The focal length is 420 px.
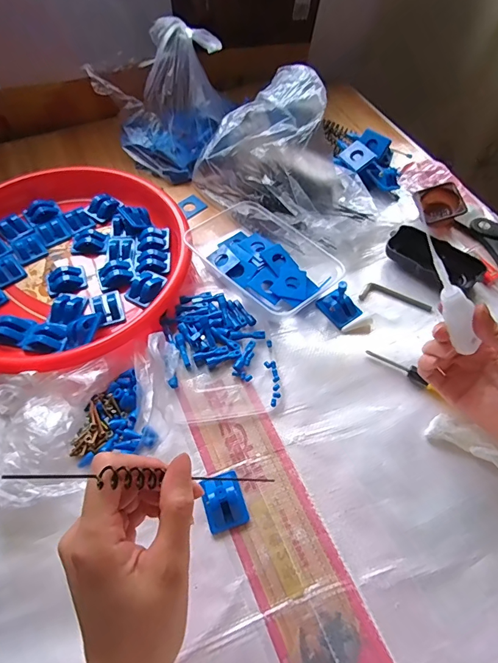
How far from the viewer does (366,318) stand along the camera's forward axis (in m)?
0.457

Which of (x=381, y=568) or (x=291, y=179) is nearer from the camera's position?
(x=381, y=568)

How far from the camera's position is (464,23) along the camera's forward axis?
35.50 inches

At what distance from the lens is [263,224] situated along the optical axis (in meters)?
0.521

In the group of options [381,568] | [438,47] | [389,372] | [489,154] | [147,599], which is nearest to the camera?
[147,599]

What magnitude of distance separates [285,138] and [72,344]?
334 mm

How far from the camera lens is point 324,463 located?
380 mm

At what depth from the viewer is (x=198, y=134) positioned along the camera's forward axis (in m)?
0.563

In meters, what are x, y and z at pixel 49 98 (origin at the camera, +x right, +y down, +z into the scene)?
(-0.311, -0.364, 0.647)

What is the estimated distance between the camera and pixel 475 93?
1.015 meters

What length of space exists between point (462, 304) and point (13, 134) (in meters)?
0.715

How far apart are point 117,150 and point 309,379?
0.470 metres

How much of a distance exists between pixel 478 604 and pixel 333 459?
0.148m

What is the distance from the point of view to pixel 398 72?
1.018m

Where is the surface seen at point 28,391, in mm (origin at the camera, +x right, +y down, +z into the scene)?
(-208, 57, 394)

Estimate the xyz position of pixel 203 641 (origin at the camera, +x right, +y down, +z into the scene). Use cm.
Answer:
(-3.3, 22.6, 30.4)

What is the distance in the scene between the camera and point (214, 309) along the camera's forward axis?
0.464 meters

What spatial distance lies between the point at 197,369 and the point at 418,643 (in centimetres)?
28.9

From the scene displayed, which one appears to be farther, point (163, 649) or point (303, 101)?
point (303, 101)

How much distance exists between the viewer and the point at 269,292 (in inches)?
18.59

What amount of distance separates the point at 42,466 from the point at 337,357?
294 mm

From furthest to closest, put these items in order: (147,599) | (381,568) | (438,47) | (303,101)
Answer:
(438,47) → (303,101) → (381,568) → (147,599)

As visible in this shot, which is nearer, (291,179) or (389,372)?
(389,372)
